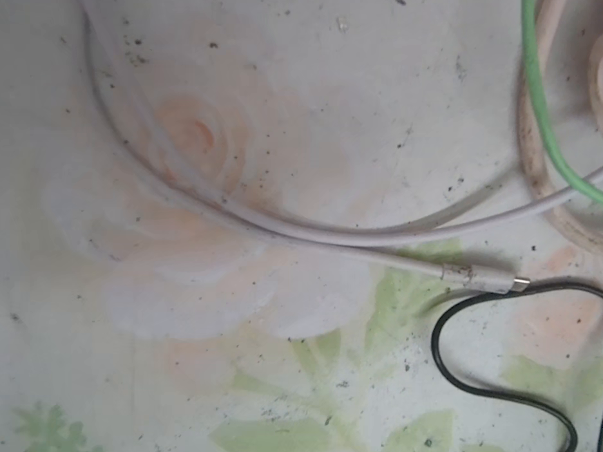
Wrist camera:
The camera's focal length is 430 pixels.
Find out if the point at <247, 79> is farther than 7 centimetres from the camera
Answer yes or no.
yes
